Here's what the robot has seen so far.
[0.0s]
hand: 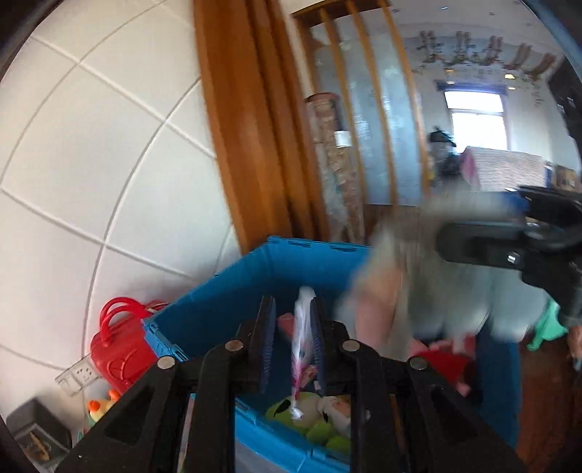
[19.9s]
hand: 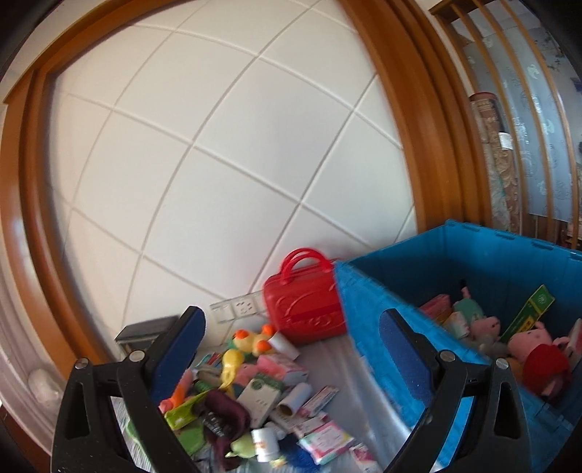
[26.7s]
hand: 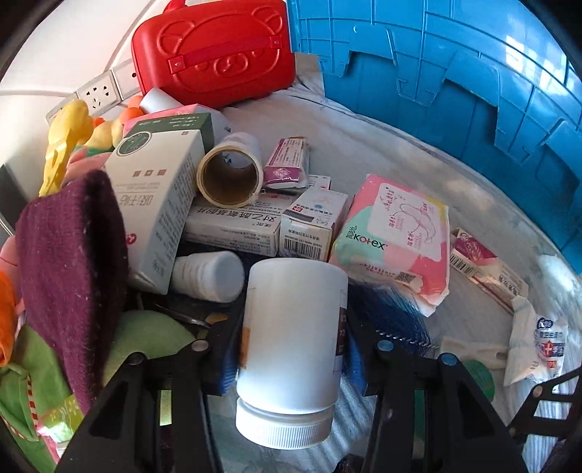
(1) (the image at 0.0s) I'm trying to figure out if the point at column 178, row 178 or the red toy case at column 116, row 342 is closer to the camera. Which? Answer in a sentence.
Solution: The red toy case at column 116, row 342 is closer.
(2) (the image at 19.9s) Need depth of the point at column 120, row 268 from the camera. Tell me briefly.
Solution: Estimated at 66.3 cm.
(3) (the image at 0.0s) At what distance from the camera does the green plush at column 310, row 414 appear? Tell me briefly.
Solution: 30.2 cm, roughly.
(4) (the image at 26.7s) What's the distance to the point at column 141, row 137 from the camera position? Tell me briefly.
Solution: About 12.3 cm from the camera.
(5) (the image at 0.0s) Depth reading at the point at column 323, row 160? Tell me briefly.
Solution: Around 108.1 cm.
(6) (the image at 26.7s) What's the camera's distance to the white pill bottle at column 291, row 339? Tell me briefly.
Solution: Looks like 7.4 cm.
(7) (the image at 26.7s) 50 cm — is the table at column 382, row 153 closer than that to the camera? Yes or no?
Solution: yes
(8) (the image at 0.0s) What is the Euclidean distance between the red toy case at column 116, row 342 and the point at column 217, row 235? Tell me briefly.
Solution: Approximately 50.6 cm.
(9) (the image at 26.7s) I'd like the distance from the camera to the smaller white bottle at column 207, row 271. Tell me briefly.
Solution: About 10.9 cm from the camera.
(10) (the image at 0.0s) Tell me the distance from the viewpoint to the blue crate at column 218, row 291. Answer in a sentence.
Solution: It's about 47.6 cm away.
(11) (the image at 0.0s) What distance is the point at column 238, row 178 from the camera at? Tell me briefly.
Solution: Close to 69.8 cm.
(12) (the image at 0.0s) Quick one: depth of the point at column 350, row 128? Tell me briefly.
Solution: Roughly 121.0 cm from the viewpoint.
